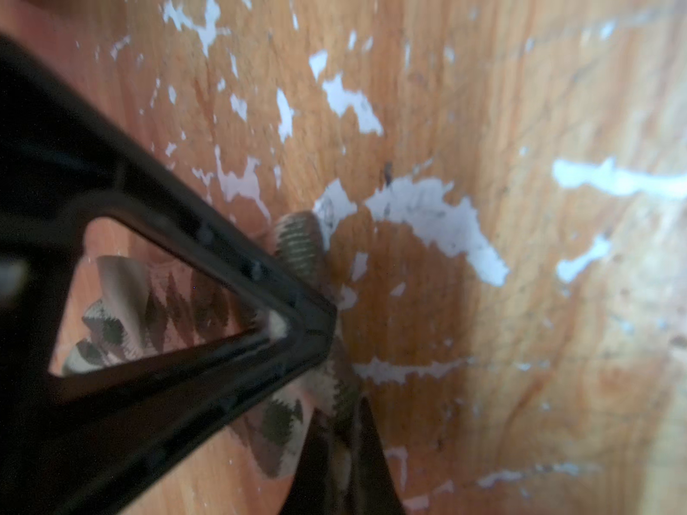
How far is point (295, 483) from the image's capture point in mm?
63

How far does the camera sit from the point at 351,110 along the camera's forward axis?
3.09 inches

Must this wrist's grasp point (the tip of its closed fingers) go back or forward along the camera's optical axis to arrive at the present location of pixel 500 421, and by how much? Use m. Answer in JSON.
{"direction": "back", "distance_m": 0.020}

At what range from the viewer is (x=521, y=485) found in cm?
7.7

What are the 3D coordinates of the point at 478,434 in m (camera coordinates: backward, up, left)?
(-0.080, -0.044, -0.036)

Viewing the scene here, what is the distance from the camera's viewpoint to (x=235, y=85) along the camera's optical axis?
100 mm

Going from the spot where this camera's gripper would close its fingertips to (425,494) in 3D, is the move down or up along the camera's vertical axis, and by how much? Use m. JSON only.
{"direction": "down", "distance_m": 0.022}

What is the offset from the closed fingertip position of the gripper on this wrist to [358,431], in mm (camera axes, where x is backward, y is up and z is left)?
(18, 5, -7)

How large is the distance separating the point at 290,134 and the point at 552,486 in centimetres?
11.3

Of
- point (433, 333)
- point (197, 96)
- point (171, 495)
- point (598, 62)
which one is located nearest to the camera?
point (598, 62)

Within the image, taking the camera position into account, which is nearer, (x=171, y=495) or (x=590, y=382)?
(x=590, y=382)

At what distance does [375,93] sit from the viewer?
0.242 ft

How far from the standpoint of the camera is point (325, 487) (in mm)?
63

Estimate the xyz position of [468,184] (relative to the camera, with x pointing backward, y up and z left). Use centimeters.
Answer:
(-6.7, 1.6, -2.9)

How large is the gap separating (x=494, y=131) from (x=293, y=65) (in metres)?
0.06

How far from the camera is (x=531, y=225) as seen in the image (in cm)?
6.3

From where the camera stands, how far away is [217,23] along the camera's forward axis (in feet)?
0.32

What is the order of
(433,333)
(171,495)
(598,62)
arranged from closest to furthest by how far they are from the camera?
(598,62) < (433,333) < (171,495)

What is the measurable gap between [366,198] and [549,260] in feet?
0.15

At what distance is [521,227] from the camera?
64mm

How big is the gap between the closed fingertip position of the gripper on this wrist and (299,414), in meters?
0.01

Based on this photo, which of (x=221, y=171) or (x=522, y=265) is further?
(x=221, y=171)

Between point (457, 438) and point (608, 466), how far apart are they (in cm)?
3.2

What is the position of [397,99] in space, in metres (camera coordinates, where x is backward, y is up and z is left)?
(-0.071, 0.037, -0.013)

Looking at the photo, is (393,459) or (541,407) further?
(393,459)

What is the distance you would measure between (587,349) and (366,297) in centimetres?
5.2
